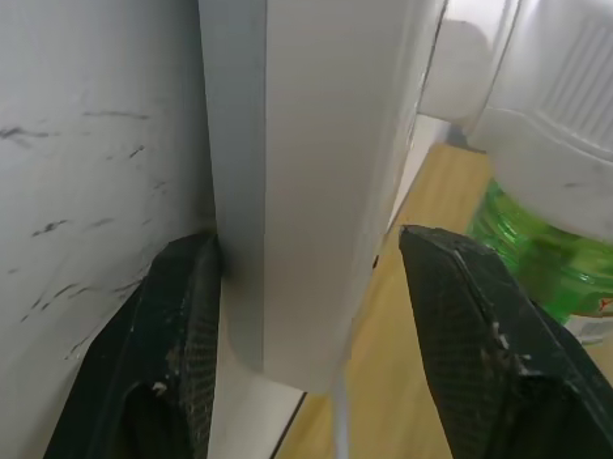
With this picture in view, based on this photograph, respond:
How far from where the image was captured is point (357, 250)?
8.6 cm

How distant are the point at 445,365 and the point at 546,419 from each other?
0.060 feet

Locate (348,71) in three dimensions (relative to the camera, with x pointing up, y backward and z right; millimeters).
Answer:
(20, -65, 5)

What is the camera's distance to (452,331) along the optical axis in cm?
7.7

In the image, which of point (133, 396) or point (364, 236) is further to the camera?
point (364, 236)

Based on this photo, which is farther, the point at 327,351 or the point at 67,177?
the point at 327,351

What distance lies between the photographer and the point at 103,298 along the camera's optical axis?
8.7 centimetres

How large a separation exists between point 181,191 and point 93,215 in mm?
22

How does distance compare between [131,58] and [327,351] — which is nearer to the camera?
[131,58]

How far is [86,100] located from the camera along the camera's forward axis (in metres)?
0.07

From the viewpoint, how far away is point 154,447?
0.208 feet

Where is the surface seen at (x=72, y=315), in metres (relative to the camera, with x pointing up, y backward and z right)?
(-0.014, -0.080, -0.038)

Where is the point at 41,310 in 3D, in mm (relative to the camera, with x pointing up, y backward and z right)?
(-12, -74, -39)

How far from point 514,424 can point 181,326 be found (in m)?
0.04

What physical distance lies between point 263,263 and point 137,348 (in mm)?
33

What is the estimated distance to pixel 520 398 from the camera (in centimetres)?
6.4

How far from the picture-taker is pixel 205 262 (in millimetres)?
80

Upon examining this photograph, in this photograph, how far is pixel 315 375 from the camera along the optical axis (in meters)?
0.12

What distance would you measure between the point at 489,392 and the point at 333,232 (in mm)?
32

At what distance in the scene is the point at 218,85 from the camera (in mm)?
70
